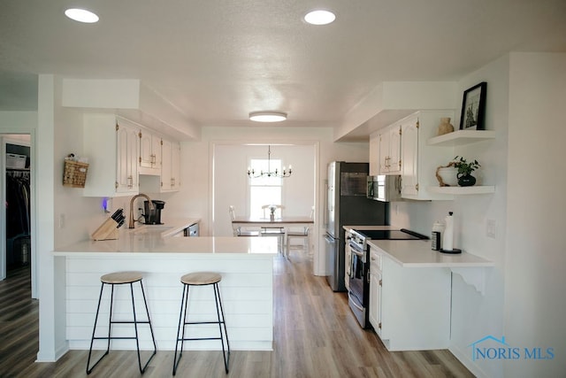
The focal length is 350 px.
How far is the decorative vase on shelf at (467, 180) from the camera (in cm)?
258.2
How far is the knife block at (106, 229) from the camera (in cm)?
343.0
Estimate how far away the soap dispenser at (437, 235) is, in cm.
300.6
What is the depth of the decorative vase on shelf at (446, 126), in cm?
290.2
